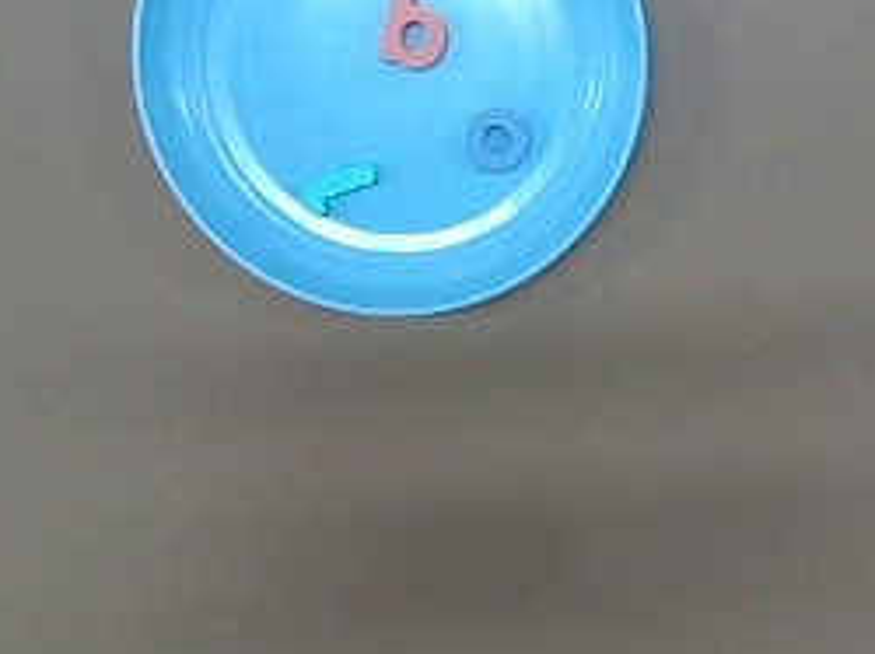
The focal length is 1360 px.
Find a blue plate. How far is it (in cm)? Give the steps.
Location: (386, 12)
Edge pixels: (134, 55), (645, 55)
Size in the image = 645 - 134 = 511 px
Actual size ≈ 19.6 cm
Depth = focal length · actual size / size in the image = 1360 · 19.6 / 511 = 52.2 cm
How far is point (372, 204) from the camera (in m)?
0.546
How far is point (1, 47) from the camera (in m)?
0.542
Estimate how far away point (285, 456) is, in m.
0.569
